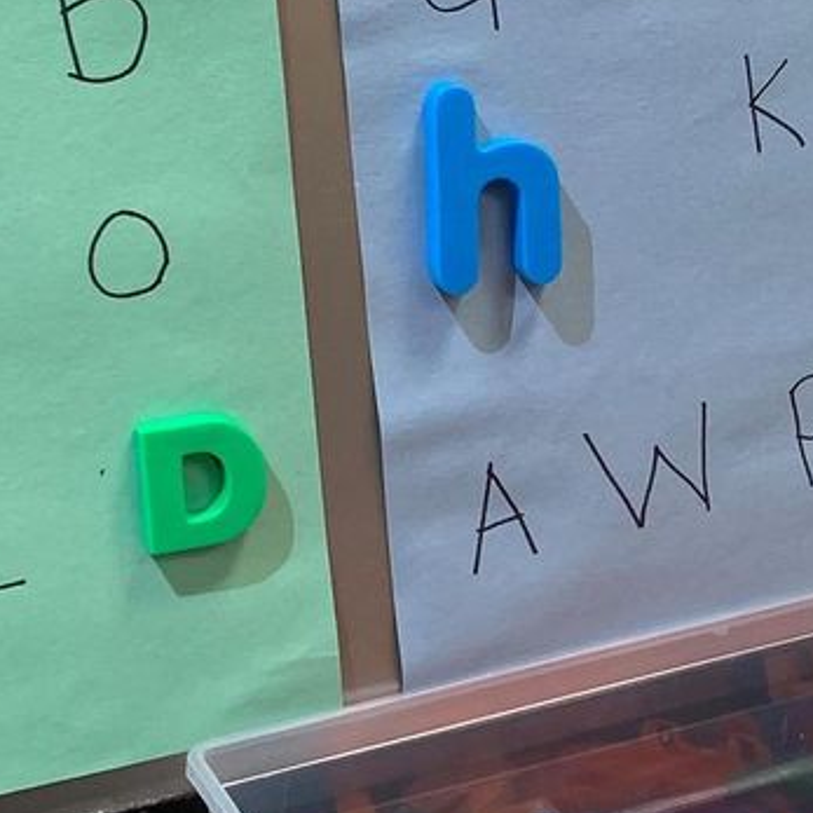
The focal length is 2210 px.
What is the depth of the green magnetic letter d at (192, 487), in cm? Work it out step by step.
Edges: (194, 411), (194, 557)
True size ~ 3.9 cm
Size in the image = 557 - 411 = 146 px
Depth = focal length * true size / size in the image = 2210 * 3.9 / 146 = 59.0 cm
